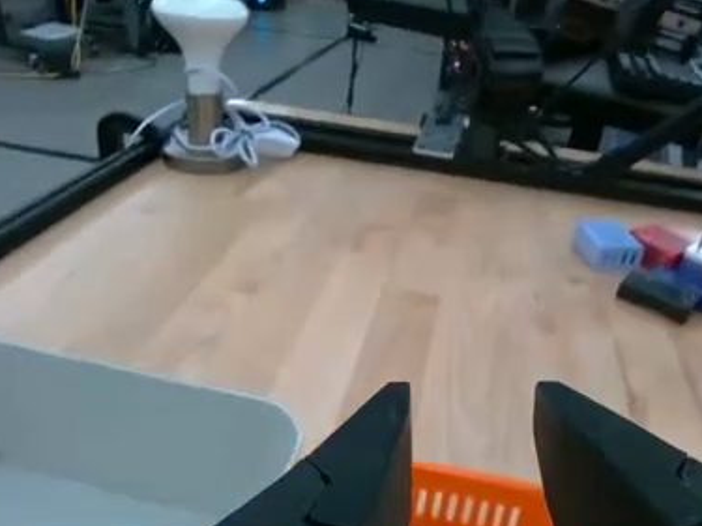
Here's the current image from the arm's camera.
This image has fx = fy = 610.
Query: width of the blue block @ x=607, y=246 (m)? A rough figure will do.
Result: 0.06
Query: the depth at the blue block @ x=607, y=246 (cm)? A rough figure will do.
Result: 56
